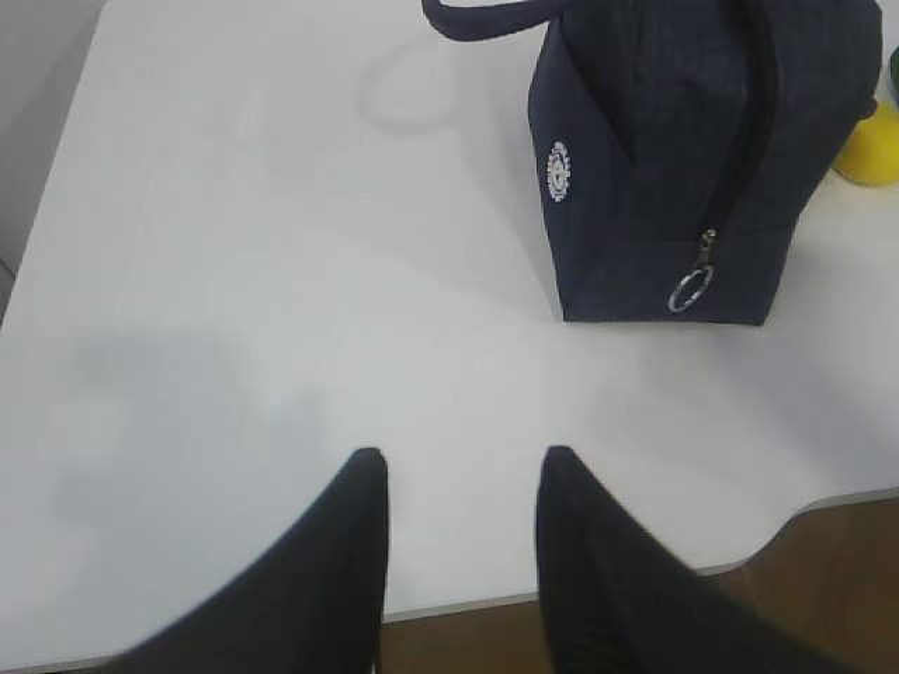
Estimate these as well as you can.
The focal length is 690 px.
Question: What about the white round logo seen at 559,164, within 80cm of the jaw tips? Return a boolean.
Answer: True

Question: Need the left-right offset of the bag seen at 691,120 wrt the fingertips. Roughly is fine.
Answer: 11cm to the right, roughly.

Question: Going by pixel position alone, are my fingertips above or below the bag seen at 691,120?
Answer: The fingertips appear below the bag seen at 691,120 in the photo.

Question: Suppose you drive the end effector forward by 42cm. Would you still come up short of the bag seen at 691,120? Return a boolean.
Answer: False

